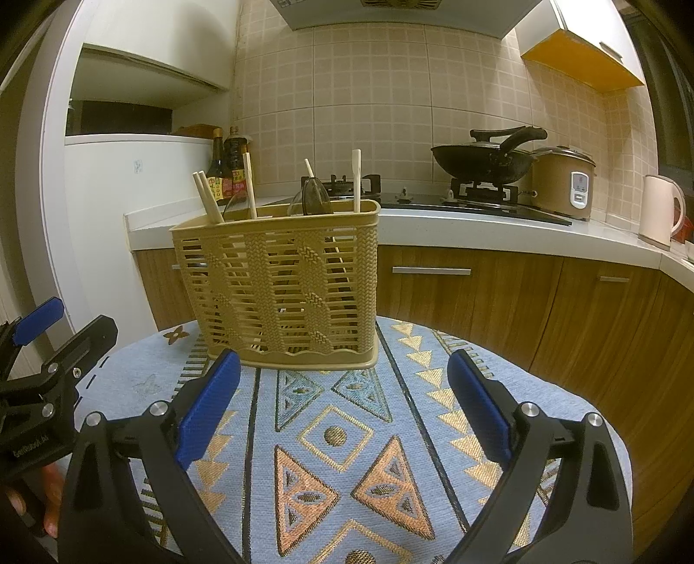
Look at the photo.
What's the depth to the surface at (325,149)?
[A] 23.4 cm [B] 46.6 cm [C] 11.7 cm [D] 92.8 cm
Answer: [D] 92.8 cm
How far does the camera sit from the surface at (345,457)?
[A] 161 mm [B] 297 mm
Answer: [A] 161 mm
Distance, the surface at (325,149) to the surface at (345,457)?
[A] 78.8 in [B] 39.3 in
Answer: [B] 39.3 in
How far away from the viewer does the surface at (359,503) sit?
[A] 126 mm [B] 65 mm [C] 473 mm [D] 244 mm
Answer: [A] 126 mm
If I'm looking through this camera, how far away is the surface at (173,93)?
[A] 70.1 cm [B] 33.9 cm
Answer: [A] 70.1 cm
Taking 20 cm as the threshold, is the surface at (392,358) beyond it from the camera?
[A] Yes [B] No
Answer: [A] Yes
